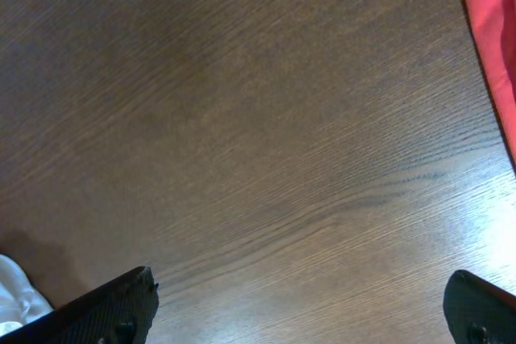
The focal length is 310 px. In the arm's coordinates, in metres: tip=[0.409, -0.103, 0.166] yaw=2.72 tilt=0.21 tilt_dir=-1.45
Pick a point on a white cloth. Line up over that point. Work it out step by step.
White cloth: pixel (23, 306)
Going straight down, the gripper lands at: (324, 161)
Offset right in the picture ≈ -0.336 m
Offset up in the picture ≈ -0.178 m
Picture right, in the arm's axes = (cos(yaw), sin(yaw)) = (cos(2.72), sin(2.72)) = (-0.912, 0.409)
Picture up, in the arm's axes = (-sin(yaw), cos(yaw)) = (-0.409, -0.912)
Move = offset right × picture right + offset up × picture up = -0.336 × (-0.912, 0.409) + (-0.178) × (-0.409, -0.912) = (0.379, 0.025) m
New position = tip + move = (0.409, -0.103) + (0.379, 0.025) = (0.788, -0.078) m
Distance to move = √(0.379² + 0.025²) = 0.380 m
Lined up before the move (within 0.02 m)? 0.380 ≥ 0.02, so no
